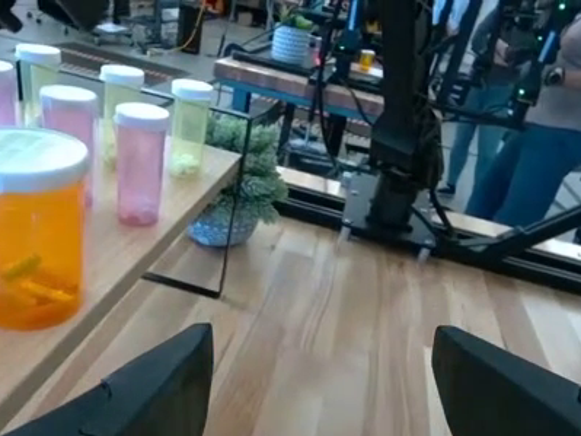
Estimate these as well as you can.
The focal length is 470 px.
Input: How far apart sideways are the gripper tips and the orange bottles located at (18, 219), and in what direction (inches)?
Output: Left: 4.0 inches.
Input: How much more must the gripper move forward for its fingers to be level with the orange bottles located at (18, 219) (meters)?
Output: 0.055 meters.
